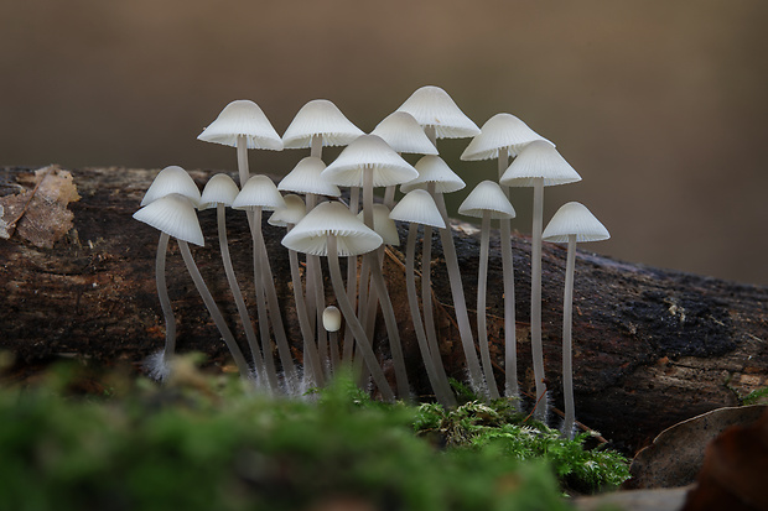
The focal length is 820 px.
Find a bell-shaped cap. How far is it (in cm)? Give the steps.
Position in the image: (335, 227)
Edges: (286, 234), (380, 236)
Span in the image = √((380 - 286)² + (236 - 234)²) = 94 px
Real span ≈ 1.6 cm
Distance = focal length × real span / span in the image = 820 × 1.6 / 94 = 14.0 cm
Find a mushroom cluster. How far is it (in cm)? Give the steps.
Position in the image: (368, 243)
Edges: (134, 217), (606, 235)
Span in the image = √((606 - 134)² + (235 - 217)²) = 472 px
Real span ≈ 8.9 cm
Distance = focal length × real span / span in the image = 820 × 8.9 / 472 = 15.5 cm
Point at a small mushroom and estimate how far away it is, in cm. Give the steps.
Position in the image: (572, 234)
Edges: (567, 437), (575, 202)
Span in the image = √((575 - 567)² + (437 - 202)²) = 235 px
Real span ≈ 4.3 cm
Distance = focal length × real span / span in the image = 820 × 4.3 / 235 = 15.0 cm
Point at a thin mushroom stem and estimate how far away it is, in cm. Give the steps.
Position in the image: (508, 291)
Edges: (503, 147), (513, 397)
Span in the image = √((513 - 503)² + (397 - 147)²) = 250 px
Real span ≈ 4.8 cm
Distance = focal length × real span / span in the image = 820 × 4.8 / 250 = 15.7 cm
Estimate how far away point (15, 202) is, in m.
0.165
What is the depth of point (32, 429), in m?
0.076
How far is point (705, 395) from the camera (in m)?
0.164
